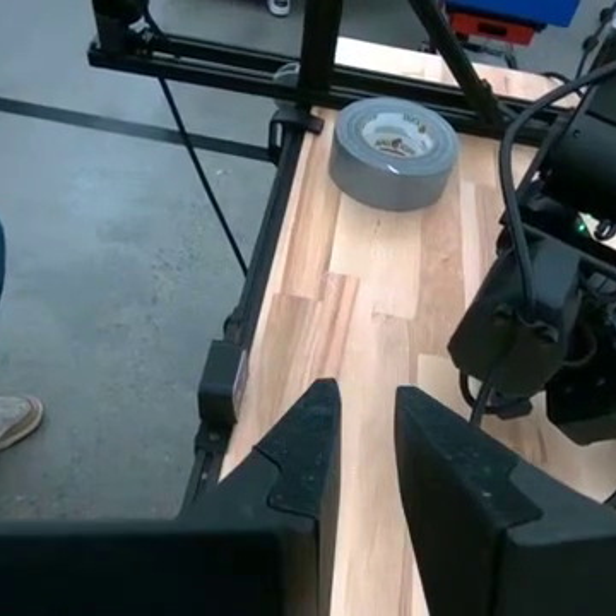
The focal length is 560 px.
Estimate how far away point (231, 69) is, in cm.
69.6
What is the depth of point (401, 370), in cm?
46.9
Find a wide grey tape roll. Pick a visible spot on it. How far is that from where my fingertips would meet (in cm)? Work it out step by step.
Where the fingertips would meet: pixel (371, 405), depth ≈ 10.9 cm
Wide grey tape roll: pixel (396, 142), depth ≈ 60.2 cm
Forward = object depth − fingertip depth = 60.2 − 10.9 = 49.3 cm
Right of the fingertips ≈ 7.5 cm
Down from the fingertips ≈ -20.2 cm
Total distance = √(forward² + right² + down²) = √(49.3² + 7.5² + (-20.2)²) = 53.8 cm
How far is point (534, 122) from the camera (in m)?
0.685
